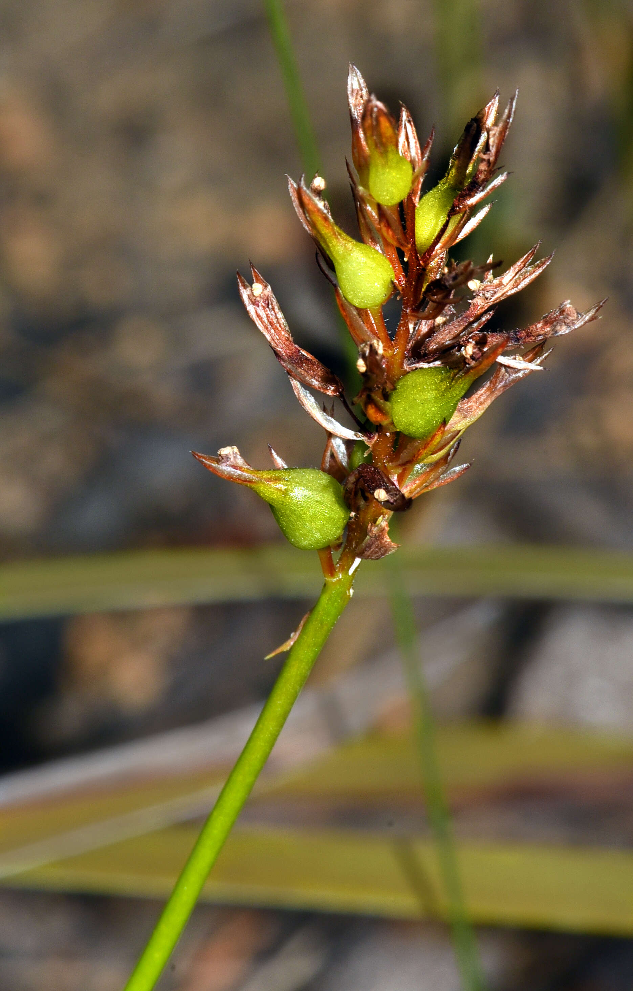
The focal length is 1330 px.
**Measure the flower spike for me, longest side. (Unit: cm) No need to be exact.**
around 3 cm

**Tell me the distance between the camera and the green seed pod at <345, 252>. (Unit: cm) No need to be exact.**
around 6 cm

